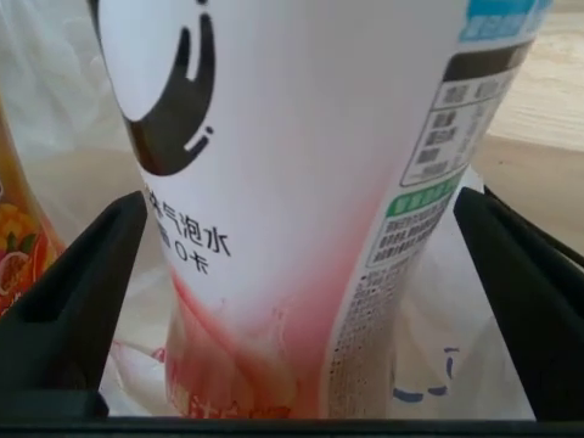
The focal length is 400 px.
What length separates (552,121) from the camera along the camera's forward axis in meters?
0.343

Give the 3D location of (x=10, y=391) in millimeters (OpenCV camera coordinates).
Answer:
(-43, 26, 58)

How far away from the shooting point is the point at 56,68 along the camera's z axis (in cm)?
17.7

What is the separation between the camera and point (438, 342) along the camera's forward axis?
0.581 ft

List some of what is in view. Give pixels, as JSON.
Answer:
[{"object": "white bottle", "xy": [301, 183]}]

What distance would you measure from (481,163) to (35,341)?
32.8 centimetres

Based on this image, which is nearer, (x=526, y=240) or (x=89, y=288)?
(x=89, y=288)

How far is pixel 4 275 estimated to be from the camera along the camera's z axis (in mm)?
127

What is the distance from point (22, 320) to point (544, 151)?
0.387 metres

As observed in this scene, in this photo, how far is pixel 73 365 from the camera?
7.2 cm

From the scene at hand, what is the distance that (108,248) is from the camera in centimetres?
9.0

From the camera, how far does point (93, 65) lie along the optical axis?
18.2 cm

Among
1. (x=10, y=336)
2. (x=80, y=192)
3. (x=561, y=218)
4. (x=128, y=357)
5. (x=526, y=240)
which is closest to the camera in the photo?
(x=10, y=336)

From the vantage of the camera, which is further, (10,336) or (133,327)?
(133,327)

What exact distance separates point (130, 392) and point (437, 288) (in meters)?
0.148

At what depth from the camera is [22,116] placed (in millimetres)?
180

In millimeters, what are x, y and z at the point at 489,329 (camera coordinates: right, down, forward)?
(90, 50, 184)
